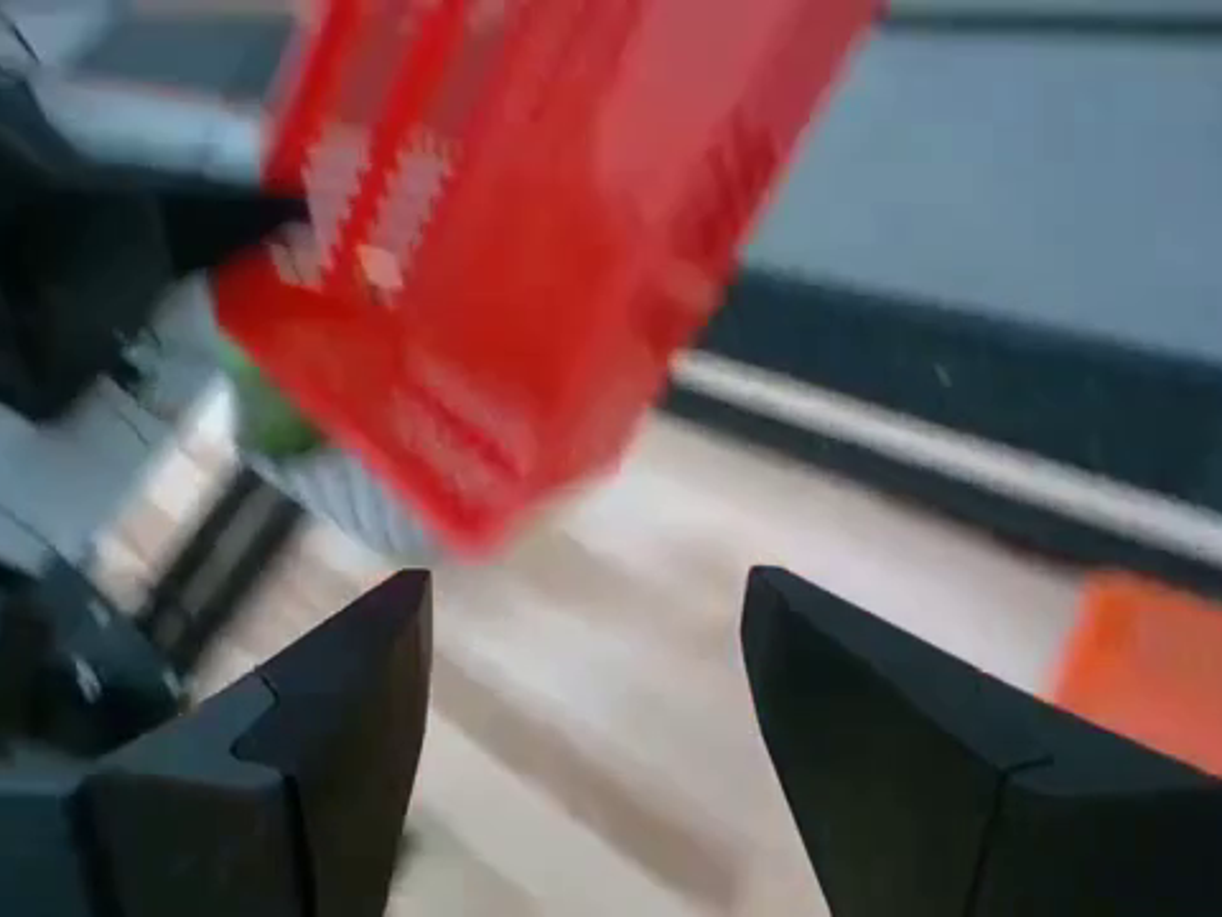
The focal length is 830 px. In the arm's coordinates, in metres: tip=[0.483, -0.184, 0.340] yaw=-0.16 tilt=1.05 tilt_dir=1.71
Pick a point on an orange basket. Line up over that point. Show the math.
Orange basket: pixel (1192, 673)
Going straight down, the gripper lands at: (882, 909)
Gap right in the image ≈ 0.143 m
Gap up in the image ≈ 0.078 m
Image right, in the arm's axes = (cos(yaw), sin(yaw)) = (cos(-0.16), sin(-0.16)) = (0.987, -0.159)
Image up, in the arm's axes = (-sin(yaw), cos(yaw)) = (0.159, 0.987)
Move = gap right × image right + gap up × image up = 0.143 × (0.987, -0.159) + 0.078 × (0.159, 0.987) = (0.154, 0.054) m
Goal = tip + move = (0.483, -0.184) + (0.154, 0.054) = (0.637, -0.130) m
Length of the move = √(0.154² + 0.054²) = 0.163 m
Lined up before moving (within 0.02 m)? 0.163 ≥ 0.02, so no
